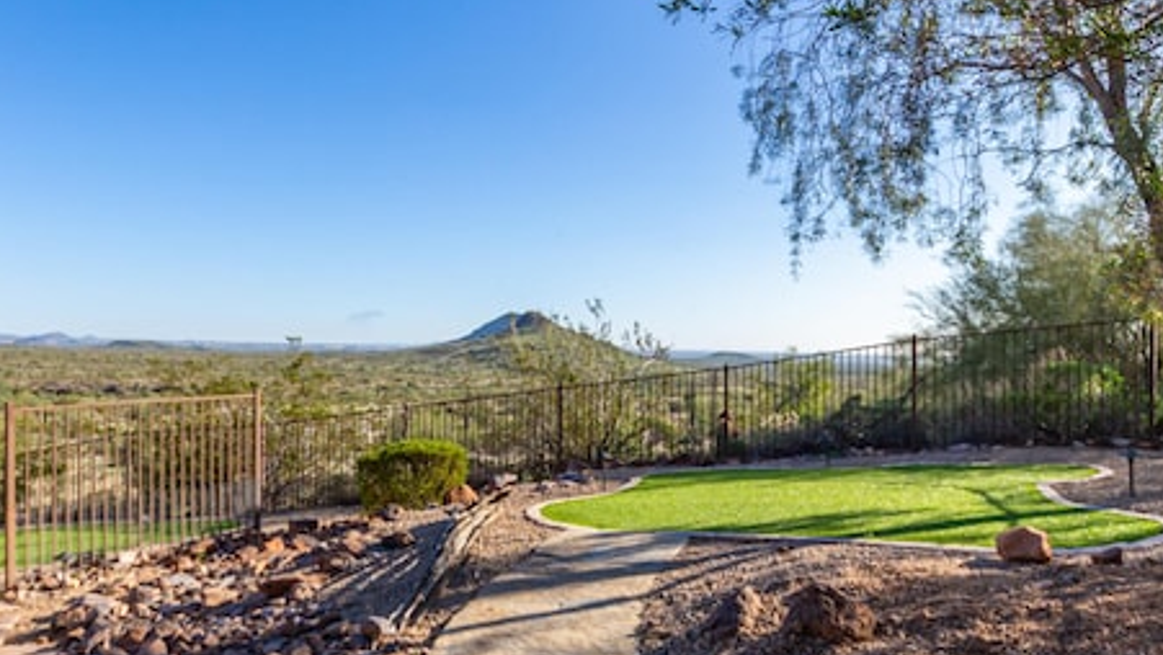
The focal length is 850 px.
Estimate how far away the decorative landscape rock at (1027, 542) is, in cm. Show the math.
Opposite edges: (994, 545), (1052, 545)
Actual span ≈ 31.4 cm
Span in pixels = 1052 - 994 = 58 px
Distance from the camera = focal length * actual span / span in pixels = 850 * 31.4 / 58 = 460.2 cm
